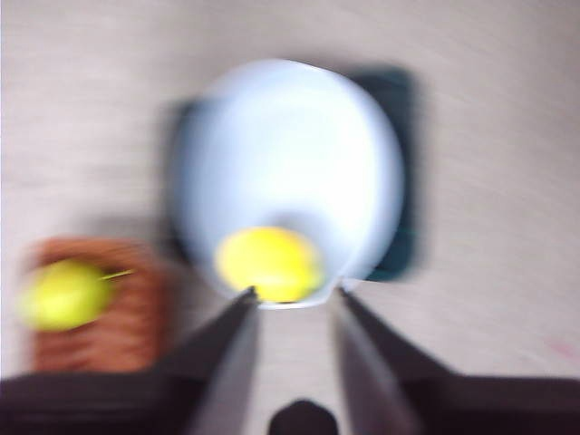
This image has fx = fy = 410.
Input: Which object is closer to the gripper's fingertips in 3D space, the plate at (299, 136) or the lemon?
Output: the lemon
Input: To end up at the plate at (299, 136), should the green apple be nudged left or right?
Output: right
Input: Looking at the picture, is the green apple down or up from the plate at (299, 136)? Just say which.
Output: down
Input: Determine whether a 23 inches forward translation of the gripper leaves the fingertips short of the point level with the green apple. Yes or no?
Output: no
